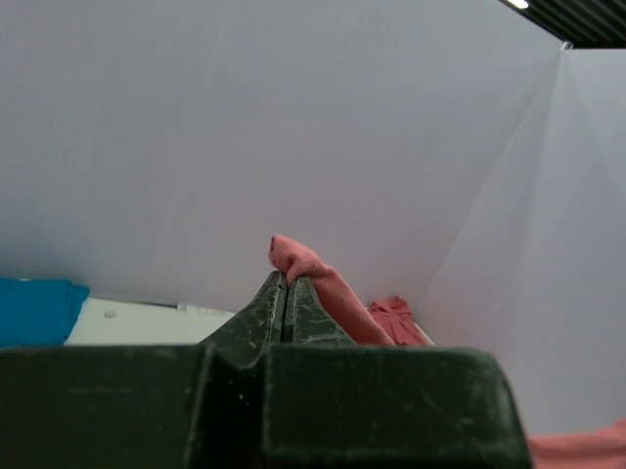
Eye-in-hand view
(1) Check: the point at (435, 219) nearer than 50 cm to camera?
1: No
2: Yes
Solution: 1
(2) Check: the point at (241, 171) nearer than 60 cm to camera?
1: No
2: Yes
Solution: 1
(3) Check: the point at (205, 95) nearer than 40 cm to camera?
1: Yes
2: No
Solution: 2
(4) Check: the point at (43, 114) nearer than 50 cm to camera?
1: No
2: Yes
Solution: 1
